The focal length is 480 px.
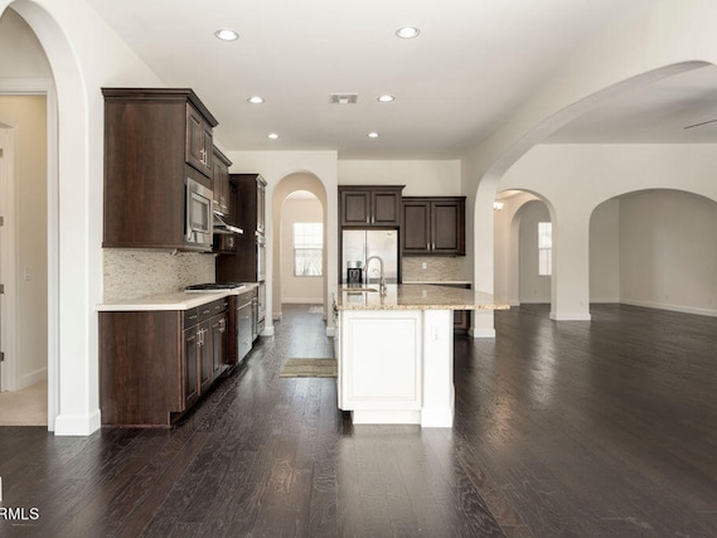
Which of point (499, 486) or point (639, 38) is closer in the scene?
point (499, 486)

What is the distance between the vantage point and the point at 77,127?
319 centimetres

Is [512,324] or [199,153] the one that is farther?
[512,324]

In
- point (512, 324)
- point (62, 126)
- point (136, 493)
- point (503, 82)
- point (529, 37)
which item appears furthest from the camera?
point (512, 324)

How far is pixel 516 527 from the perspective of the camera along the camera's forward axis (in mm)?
2119

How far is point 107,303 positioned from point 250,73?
2.52 meters

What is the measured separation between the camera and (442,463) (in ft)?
9.27

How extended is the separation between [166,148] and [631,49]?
344cm

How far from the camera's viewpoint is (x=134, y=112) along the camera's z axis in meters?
3.47

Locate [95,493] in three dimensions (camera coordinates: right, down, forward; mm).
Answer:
(-1324, 1128, 2397)

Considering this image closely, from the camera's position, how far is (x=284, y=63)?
14.2ft

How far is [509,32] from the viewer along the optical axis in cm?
377

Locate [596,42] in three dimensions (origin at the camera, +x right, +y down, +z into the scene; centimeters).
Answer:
(191, -182, 394)

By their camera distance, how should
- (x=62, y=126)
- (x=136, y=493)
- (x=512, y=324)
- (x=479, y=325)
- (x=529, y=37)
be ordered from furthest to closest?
(x=512, y=324)
(x=479, y=325)
(x=529, y=37)
(x=62, y=126)
(x=136, y=493)

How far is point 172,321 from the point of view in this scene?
132 inches

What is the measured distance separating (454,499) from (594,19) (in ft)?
11.3

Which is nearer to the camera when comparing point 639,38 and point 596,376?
point 639,38

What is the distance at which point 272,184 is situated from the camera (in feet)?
25.2

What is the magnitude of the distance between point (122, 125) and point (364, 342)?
2354 mm

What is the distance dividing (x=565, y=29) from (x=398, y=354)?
9.18 ft

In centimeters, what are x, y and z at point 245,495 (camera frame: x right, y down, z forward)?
(-56, 112, 238)

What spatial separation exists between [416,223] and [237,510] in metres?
6.48

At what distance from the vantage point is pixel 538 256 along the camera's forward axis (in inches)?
540
